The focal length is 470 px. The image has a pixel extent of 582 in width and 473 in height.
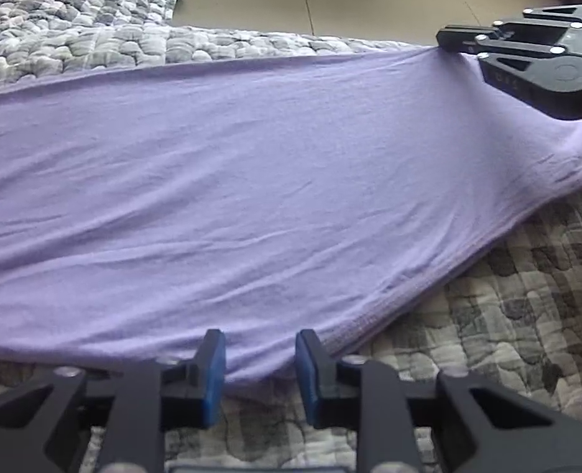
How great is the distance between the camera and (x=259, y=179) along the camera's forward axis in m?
0.220

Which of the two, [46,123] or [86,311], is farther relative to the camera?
[46,123]

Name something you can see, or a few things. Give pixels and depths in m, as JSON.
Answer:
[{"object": "grey checked quilt", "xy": [574, 321], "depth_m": 0.217}, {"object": "lilac garment", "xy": [163, 197], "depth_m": 0.203}]

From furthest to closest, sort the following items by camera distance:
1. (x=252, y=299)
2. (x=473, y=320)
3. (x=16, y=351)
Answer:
(x=473, y=320)
(x=252, y=299)
(x=16, y=351)

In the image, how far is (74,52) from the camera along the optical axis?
252mm

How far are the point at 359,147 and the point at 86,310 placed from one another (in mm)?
160

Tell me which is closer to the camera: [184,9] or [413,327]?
[413,327]

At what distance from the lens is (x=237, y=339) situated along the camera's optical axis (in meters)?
0.172

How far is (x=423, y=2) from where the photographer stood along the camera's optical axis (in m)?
1.308

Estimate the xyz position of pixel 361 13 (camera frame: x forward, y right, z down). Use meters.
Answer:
(1.162, 0.201, -0.605)

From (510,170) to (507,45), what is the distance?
0.262 ft

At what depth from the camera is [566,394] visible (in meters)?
0.193

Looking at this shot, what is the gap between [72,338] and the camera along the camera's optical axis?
15.6cm

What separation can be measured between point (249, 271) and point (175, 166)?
0.065m

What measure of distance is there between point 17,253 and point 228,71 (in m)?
0.160

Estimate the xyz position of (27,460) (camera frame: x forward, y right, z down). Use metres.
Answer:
(0.056, -0.039, 0.034)

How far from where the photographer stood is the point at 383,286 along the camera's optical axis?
19.9 cm

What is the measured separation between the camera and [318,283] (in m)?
0.194
